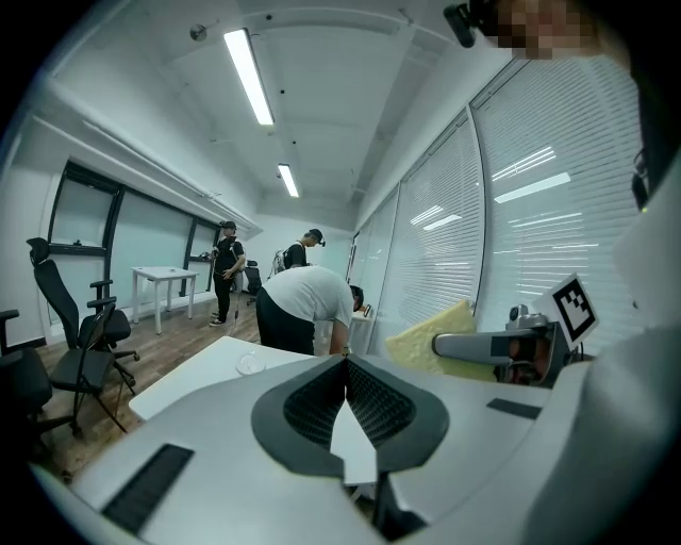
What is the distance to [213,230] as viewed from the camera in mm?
3219

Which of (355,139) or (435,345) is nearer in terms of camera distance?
(435,345)

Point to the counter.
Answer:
(196, 376)

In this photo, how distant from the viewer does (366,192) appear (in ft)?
11.862

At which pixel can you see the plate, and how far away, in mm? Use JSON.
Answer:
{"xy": [250, 364], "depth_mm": 568}

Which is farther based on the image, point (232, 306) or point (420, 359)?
point (232, 306)

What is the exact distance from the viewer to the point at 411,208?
1.332 meters

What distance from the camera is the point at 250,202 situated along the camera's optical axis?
3.943 metres

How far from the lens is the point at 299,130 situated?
2.114 meters

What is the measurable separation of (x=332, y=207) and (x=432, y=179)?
386.8cm

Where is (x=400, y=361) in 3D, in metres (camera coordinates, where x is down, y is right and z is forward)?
(0.098, 0.065, 0.162)

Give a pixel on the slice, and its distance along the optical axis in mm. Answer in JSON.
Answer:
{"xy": [414, 345], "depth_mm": 162}

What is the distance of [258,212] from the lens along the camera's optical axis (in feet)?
14.479

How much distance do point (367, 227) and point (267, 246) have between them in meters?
3.013

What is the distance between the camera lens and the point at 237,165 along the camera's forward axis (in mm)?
2859

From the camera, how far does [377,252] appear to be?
2.096 m

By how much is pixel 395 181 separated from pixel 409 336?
2156mm

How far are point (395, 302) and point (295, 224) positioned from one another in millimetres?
4040

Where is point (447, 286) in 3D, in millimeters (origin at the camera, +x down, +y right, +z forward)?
(69, 563, 775)

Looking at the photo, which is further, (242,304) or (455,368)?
(242,304)
